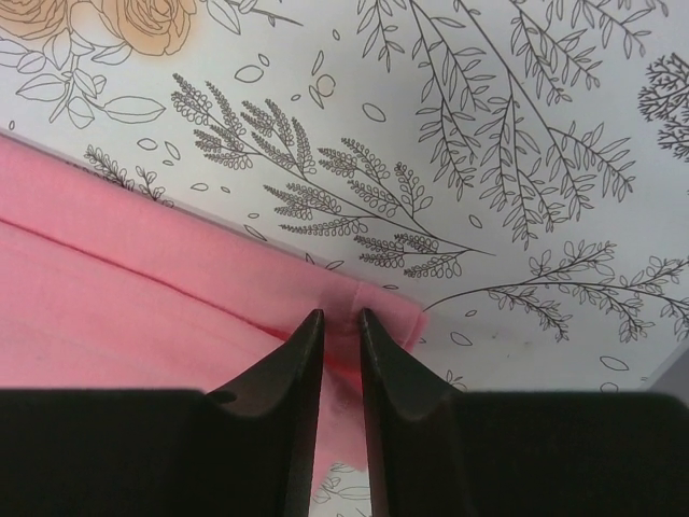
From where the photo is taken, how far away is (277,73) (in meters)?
0.13

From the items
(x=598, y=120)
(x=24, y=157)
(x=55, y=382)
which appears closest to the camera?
(x=598, y=120)

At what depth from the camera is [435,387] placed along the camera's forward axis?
8.1 centimetres

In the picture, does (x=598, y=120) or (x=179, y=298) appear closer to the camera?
(x=598, y=120)

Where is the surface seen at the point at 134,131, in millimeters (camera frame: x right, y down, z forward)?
(-69, -43, 138)

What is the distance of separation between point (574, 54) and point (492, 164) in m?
0.04

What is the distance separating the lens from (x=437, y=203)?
13.6cm

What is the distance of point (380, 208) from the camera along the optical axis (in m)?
0.14

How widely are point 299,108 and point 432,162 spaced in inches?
1.74

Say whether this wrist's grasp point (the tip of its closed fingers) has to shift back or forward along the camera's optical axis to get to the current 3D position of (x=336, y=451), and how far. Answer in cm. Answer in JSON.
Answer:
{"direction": "forward", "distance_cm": 3.1}

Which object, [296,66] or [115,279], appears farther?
[115,279]

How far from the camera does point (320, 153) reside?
13.4 cm

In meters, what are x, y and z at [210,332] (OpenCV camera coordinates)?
(-0.051, 0.026, 0.160)

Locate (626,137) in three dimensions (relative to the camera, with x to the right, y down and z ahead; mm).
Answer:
(83, -37, 123)

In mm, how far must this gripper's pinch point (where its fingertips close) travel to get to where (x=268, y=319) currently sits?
28

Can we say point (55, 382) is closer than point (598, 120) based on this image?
No

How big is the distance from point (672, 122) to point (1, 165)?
0.699 feet

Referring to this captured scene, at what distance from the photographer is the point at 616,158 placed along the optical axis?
0.411 ft

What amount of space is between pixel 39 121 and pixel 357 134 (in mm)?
107

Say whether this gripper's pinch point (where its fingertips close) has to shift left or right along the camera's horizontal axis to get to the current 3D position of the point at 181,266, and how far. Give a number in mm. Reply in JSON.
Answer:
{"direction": "left", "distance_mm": 57}

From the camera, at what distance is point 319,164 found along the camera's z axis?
0.445 ft

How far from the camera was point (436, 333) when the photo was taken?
0.507 feet

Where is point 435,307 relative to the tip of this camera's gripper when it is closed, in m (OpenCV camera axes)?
(0.034, -0.003, 0.001)

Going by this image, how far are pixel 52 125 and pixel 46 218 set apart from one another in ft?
0.11

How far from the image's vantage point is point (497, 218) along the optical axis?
13.6cm

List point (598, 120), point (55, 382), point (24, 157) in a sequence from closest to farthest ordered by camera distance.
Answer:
point (598, 120) → point (24, 157) → point (55, 382)

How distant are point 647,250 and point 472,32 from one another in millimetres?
88
